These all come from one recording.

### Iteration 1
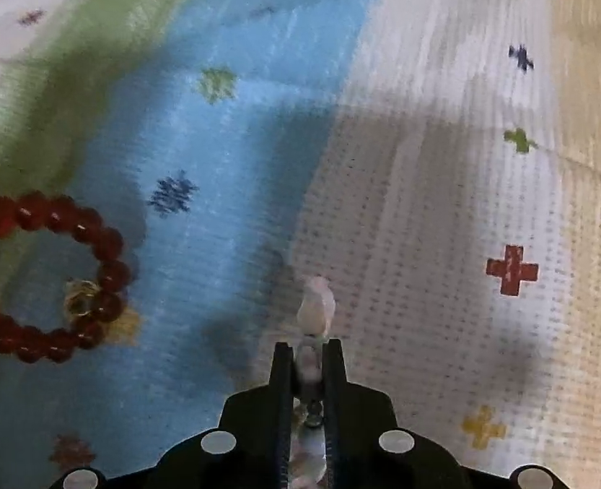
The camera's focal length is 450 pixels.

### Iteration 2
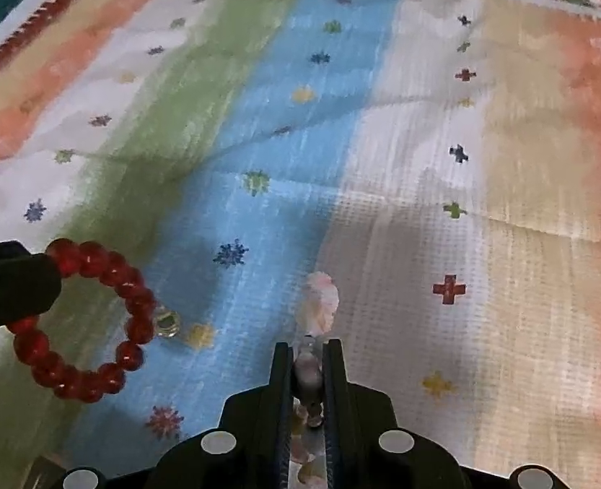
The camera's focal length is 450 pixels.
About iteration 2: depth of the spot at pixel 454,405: 21.9 centimeters.
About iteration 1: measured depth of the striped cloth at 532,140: 17.4 centimeters.
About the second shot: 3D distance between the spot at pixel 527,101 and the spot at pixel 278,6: 30.6 centimeters.
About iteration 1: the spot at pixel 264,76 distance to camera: 20.0 centimeters.
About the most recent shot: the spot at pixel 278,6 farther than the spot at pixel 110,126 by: 9.7 centimeters.
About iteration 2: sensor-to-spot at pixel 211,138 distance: 35.7 centimeters.
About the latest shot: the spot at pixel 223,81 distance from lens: 40.0 centimeters.
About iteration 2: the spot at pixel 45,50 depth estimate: 50.2 centimeters.
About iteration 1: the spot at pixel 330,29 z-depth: 20.8 centimeters.
